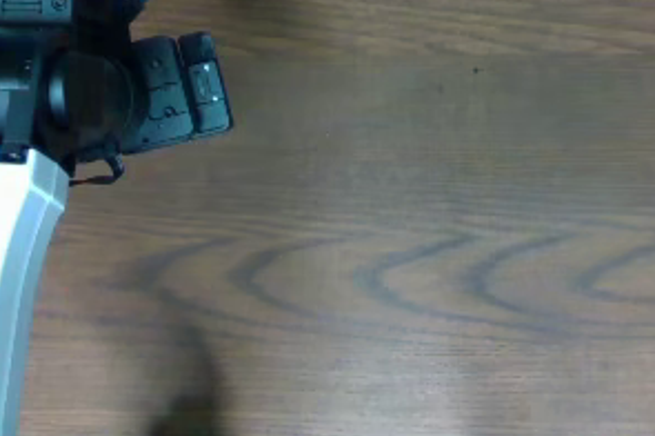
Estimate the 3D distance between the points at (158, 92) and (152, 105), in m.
0.009
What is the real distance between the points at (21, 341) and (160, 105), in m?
0.209
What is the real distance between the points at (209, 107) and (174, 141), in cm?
3.2
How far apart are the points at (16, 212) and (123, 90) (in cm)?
15.5
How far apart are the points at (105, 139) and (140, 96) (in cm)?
4.1
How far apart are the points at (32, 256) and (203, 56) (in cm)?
22.8
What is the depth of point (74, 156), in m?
0.489
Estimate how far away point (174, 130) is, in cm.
62.8
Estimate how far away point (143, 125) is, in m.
0.629
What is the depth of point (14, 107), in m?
0.441
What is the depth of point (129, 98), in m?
0.590
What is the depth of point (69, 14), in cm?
50.7
